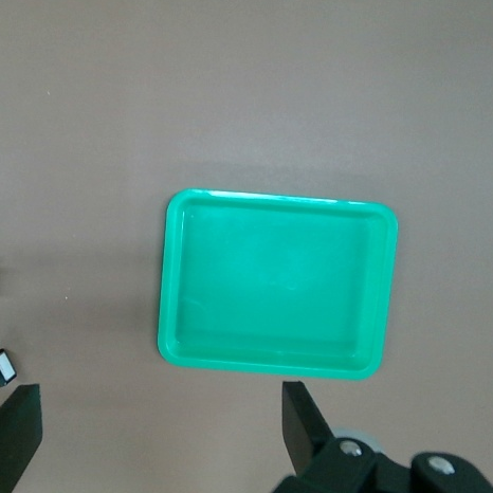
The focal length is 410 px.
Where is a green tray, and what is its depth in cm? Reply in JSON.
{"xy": [276, 281], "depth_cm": 62.0}
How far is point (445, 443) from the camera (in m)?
0.64
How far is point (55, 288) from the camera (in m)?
0.63
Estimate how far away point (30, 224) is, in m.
0.62
